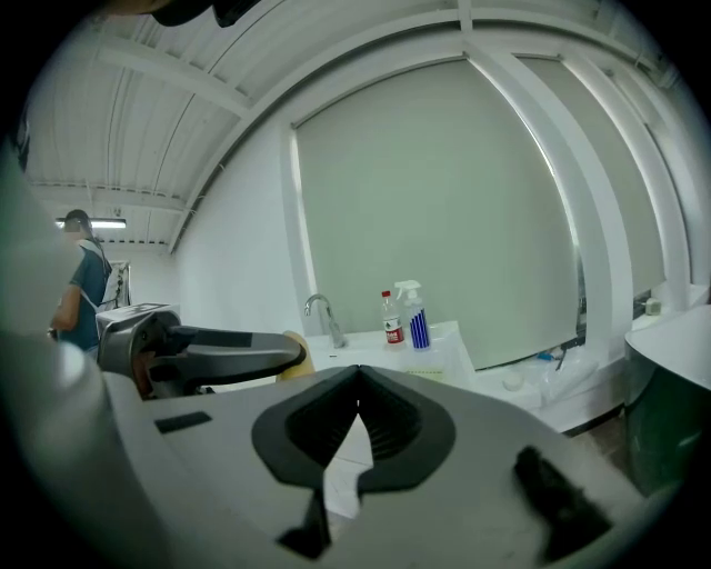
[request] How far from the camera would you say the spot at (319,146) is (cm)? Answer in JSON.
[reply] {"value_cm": 104.2}
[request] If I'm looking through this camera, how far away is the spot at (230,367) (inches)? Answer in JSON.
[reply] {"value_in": 3.4}
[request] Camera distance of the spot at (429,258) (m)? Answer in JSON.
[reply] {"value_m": 0.808}
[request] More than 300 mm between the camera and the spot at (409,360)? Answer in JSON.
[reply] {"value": true}
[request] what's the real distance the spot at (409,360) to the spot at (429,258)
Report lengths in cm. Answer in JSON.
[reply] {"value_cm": 52.6}
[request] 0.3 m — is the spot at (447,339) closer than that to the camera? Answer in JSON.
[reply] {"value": false}
